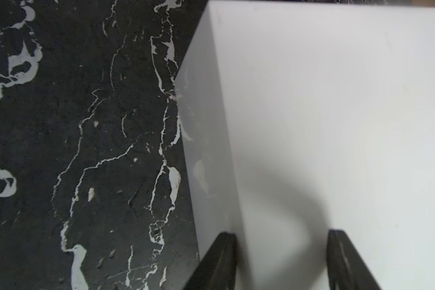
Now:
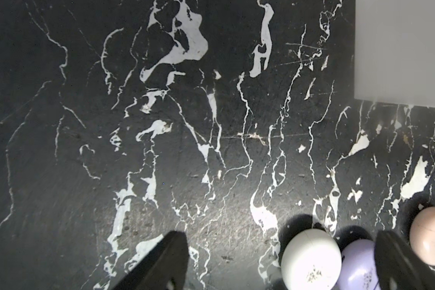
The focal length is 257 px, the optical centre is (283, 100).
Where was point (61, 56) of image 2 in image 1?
out of view
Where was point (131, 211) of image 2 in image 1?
out of view
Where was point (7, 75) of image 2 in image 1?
out of view
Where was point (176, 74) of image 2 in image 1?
out of view
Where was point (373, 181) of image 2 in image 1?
out of view
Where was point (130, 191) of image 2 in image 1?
out of view
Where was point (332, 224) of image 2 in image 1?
out of view
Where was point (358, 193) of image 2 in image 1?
out of view
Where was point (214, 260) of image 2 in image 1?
out of view
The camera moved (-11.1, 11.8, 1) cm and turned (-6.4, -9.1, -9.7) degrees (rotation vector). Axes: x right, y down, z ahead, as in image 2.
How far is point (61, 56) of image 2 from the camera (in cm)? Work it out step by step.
Same point in image 1: out of view, so can't triangulate
Depth by eye ≈ 15.8 cm
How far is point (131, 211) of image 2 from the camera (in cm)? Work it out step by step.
Same point in image 1: out of view, so can't triangulate
Depth by eye ≈ 17.5 cm
